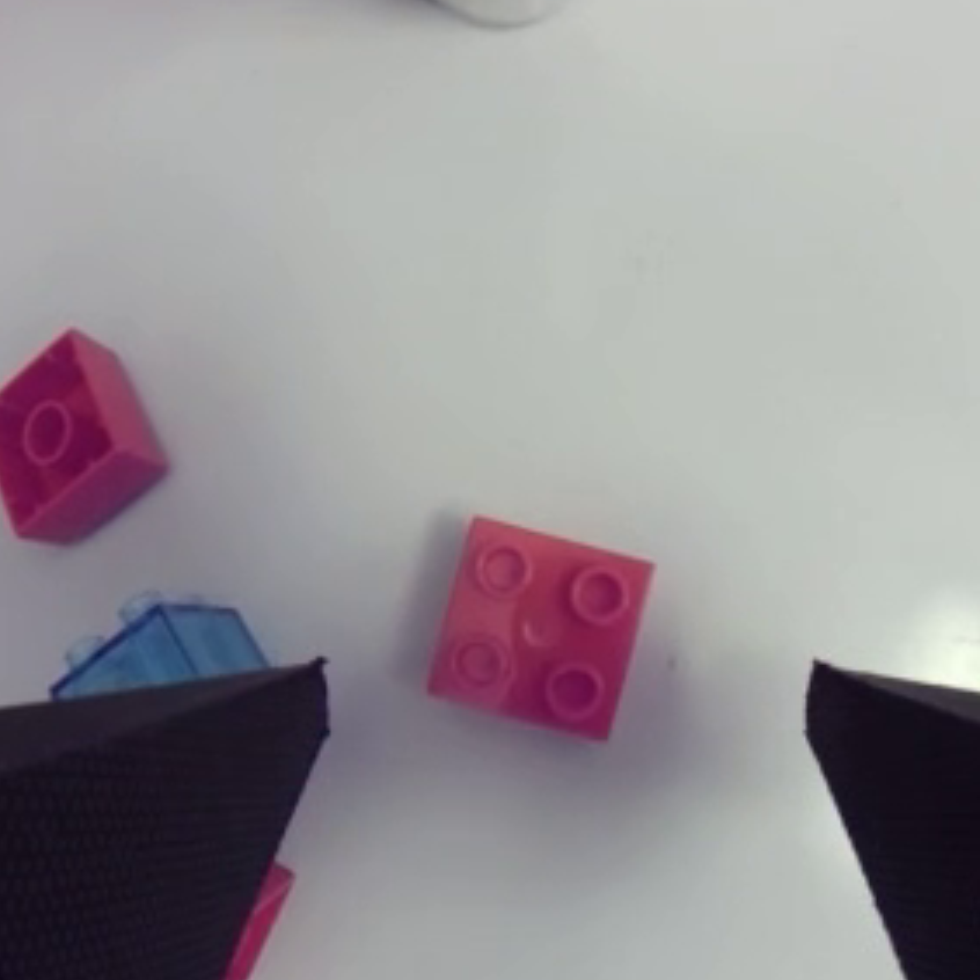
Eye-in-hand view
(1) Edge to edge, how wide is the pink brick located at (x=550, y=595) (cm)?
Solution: 3.1 cm.
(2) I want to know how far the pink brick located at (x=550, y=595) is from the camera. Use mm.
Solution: 129 mm.
